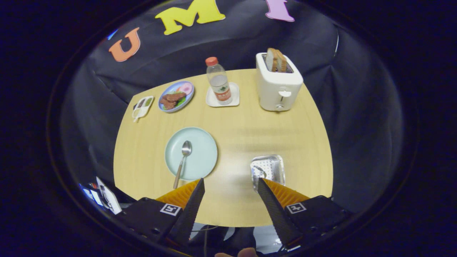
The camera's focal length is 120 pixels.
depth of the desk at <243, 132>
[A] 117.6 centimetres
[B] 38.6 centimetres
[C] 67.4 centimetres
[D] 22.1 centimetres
[B] 38.6 centimetres
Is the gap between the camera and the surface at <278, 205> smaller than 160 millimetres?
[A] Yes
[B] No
[A] Yes
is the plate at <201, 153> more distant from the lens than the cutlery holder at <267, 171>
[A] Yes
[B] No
[A] Yes
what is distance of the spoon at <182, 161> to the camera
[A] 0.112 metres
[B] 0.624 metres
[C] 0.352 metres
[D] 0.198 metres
[C] 0.352 metres
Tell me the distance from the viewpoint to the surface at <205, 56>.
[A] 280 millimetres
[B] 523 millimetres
[B] 523 millimetres
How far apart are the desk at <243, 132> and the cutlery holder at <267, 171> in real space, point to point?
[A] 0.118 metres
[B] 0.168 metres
[B] 0.168 metres
